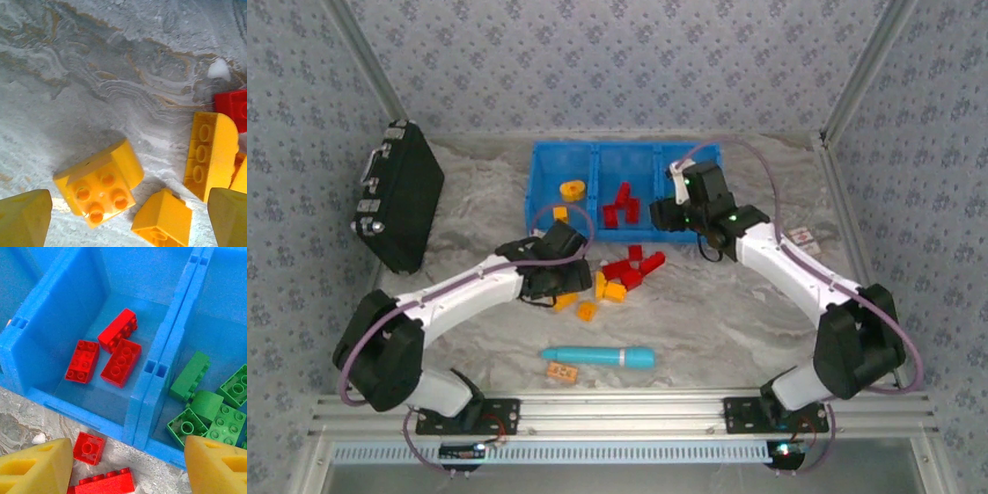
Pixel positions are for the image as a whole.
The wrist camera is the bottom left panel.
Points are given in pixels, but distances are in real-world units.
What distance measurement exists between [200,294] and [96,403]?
0.623 feet

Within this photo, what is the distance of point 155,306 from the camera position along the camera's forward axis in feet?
1.075

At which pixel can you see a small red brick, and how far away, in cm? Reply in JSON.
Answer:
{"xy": [88, 447], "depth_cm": 24.7}

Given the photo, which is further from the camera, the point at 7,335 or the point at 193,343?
the point at 193,343

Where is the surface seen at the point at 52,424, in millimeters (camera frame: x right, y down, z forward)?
(-100, 75, 282)

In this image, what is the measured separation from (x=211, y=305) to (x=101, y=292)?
171mm

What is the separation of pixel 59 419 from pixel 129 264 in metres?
0.239

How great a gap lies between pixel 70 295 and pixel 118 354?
0.324ft

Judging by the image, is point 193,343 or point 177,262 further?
point 193,343

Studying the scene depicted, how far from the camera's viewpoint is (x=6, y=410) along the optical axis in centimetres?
30.0

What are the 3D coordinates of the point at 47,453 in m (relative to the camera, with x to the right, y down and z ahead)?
(-0.028, 0.031, 0.074)

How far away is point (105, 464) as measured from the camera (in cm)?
25.2

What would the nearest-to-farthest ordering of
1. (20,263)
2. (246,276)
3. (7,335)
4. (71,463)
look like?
(71,463)
(7,335)
(246,276)
(20,263)

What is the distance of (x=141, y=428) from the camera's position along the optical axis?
182 millimetres

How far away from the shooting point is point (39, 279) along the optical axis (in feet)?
1.263

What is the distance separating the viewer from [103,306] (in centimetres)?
34.3

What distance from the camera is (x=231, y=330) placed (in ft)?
0.965

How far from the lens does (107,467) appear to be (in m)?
0.251
